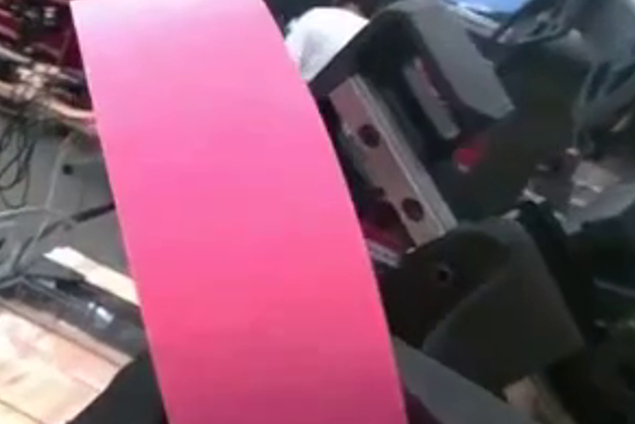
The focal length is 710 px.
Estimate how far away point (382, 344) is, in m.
0.071
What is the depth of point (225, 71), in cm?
7.8
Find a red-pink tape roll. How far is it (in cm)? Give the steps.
Location: (241, 230)
Endpoints: (148, 340), (373, 285)
Size in the image = √((373 − 148)² + (340 − 285)²) = 232 px
Real size ≈ 2.3 cm
Depth = focal length × real size ÷ size in the image = 710 × 2.3 ÷ 232 = 7.0 cm
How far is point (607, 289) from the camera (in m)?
0.145
